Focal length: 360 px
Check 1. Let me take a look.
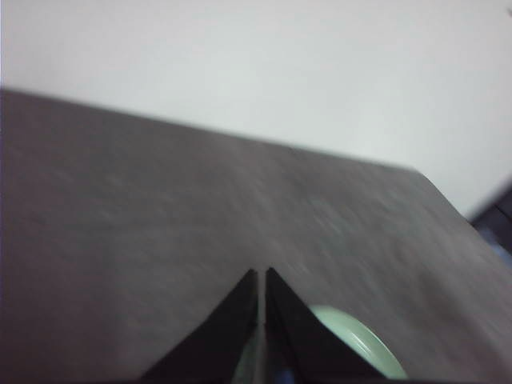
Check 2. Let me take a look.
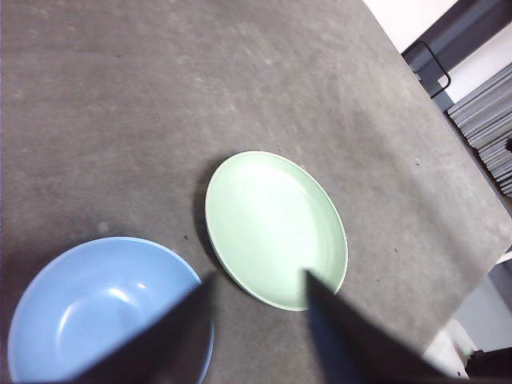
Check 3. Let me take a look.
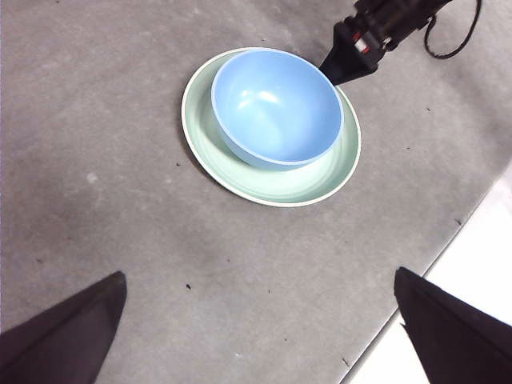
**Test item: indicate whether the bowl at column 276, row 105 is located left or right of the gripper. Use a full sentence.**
The side of the gripper that the bowl at column 276, row 105 is on is the right.

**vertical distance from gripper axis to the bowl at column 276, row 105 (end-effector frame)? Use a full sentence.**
Relative to where the jaws point in the wrist view, the bowl at column 276, row 105 is 1.9 cm up.

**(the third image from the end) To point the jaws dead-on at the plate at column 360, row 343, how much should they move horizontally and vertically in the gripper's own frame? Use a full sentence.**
To point right at the plate at column 360, row 343, I need to shift 13.5 cm to the right and 30.2 cm down.

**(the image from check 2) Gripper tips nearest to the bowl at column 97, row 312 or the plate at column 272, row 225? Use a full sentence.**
Between the plate at column 272, row 225 and the bowl at column 97, row 312, the end-of-arm tool is nearest to the bowl.

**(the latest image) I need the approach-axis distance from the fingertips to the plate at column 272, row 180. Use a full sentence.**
The plate at column 272, row 180 lies ahead of the gripper tips, along the gripper axis, by 25.8 cm.

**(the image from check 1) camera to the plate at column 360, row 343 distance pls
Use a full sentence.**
The distance between the lens and the plate at column 360, row 343 is 50.5 cm.

